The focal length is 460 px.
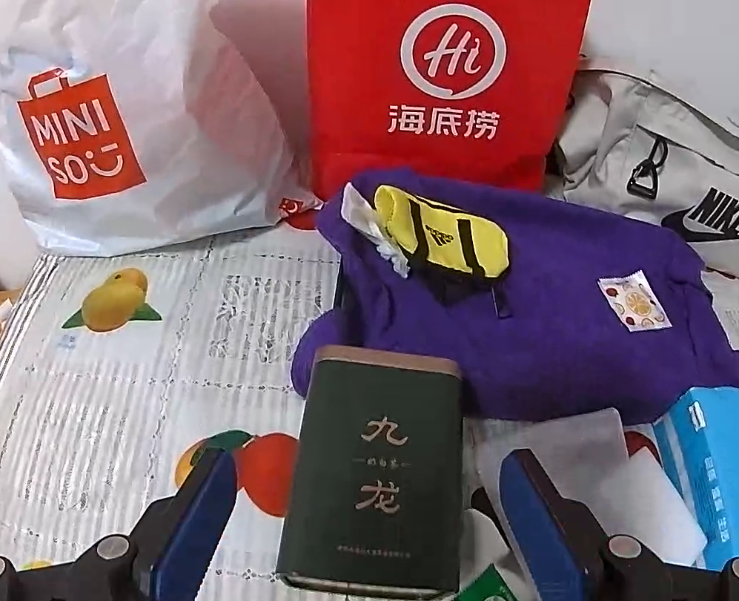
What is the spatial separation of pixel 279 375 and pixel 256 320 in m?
0.051

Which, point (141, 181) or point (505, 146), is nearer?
point (141, 181)

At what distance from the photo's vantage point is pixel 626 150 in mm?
377

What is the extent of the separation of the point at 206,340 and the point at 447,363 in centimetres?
17.2

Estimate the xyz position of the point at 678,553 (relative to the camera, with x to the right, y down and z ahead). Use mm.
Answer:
(177, 139, 185)

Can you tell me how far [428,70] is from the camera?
33.1cm

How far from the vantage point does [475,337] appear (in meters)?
0.322

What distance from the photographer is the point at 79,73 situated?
8.37 inches

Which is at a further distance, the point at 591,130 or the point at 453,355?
the point at 591,130

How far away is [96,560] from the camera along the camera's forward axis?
6.3cm

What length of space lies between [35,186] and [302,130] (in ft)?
0.811

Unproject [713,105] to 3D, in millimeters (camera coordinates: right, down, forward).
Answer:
(349, -209, 337)

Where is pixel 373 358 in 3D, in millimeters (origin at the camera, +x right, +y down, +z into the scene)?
(2, 30, 234)

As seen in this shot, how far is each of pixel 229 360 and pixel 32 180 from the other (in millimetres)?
219

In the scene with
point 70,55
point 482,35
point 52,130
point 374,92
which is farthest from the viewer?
point 374,92

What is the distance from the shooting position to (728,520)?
0.182m

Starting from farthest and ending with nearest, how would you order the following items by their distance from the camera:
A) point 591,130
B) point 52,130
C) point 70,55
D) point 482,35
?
point 591,130 → point 482,35 → point 52,130 → point 70,55

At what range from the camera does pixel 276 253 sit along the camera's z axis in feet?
1.216

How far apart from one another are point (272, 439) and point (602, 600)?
22.9 cm

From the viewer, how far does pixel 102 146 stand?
25.5 cm

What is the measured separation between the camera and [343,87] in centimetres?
34.2

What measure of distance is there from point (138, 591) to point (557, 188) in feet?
1.733

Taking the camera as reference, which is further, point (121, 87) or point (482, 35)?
point (482, 35)
